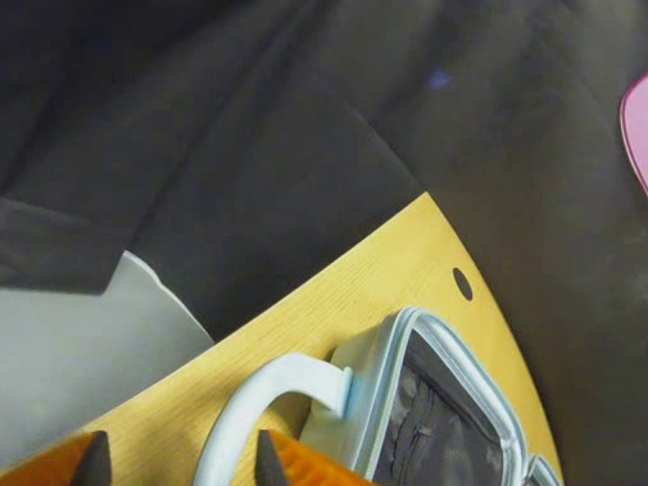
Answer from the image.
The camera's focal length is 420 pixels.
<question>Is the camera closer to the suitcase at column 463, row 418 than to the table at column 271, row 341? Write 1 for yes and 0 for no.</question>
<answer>0</answer>
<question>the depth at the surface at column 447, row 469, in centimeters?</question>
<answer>22.3 centimeters.</answer>
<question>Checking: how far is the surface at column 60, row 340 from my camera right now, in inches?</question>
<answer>27.8 inches.</answer>
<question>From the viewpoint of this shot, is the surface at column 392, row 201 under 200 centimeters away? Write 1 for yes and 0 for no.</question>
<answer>1</answer>
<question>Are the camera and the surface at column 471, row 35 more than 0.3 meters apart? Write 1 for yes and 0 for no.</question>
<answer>1</answer>
